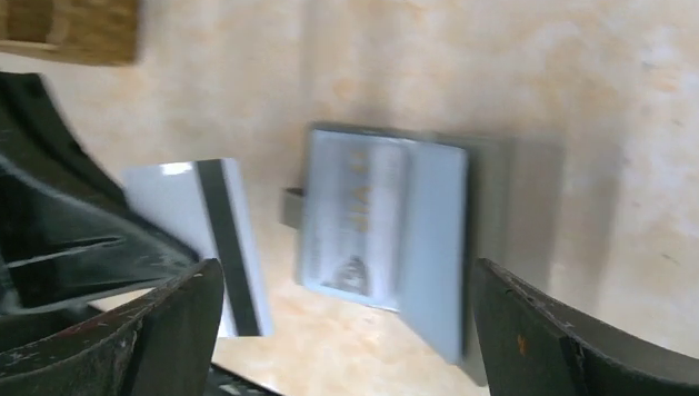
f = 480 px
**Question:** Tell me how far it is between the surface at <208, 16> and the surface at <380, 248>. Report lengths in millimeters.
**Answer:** My estimate is 216 millimeters.

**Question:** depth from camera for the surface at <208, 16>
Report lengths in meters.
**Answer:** Close to 0.348 meters.

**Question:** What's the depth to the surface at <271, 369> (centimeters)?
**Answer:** Somewhere near 33.6 centimeters.

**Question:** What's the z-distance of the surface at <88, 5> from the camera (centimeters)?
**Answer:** About 35.5 centimeters.

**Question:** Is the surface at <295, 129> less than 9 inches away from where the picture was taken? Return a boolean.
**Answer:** False

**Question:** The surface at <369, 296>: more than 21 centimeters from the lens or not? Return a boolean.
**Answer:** True

